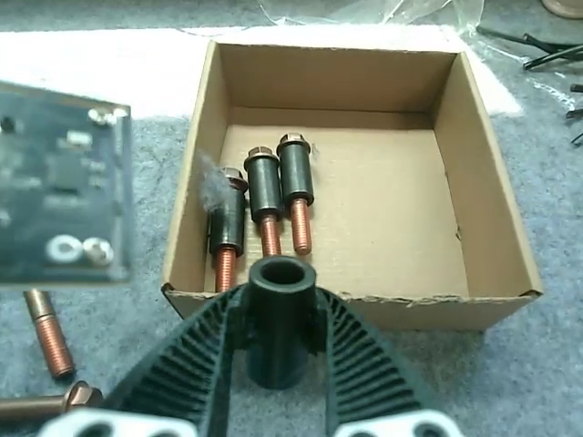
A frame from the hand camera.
the spot at pixel column 222, row 285 observed depth (centimeters)	20.0
the spot at pixel column 560, row 200 observed depth (centimeters)	25.5
the cardboard box @ column 337, row 77 observed depth (centimeters)	25.8
the black sleeve @ column 278, row 332 observed depth (centimeters)	11.2
the spot at pixel column 404, row 296 observed depth (centimeters)	21.5
the spot at pixel column 447, row 219 observed depth (centimeters)	24.1
proximity winner the spot at pixel column 150, row 86 vs the spot at pixel column 217, row 251	spot at pixel column 217, row 251
viewer distance to the spot at pixel column 82, row 361 (centimeters)	19.0
